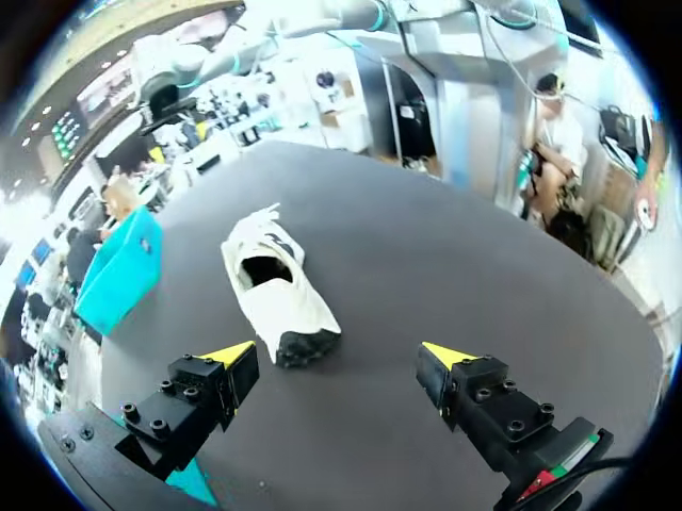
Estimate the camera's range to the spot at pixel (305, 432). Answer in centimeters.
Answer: 18.9 centimeters
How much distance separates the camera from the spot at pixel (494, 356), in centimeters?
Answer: 19.3 centimeters
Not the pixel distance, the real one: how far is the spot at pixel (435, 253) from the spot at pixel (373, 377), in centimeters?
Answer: 19.4 centimeters
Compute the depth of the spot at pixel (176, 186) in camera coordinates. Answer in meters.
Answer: 2.238 meters
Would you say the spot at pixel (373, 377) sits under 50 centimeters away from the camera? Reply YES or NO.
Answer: YES
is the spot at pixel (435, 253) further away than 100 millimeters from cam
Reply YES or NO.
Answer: YES
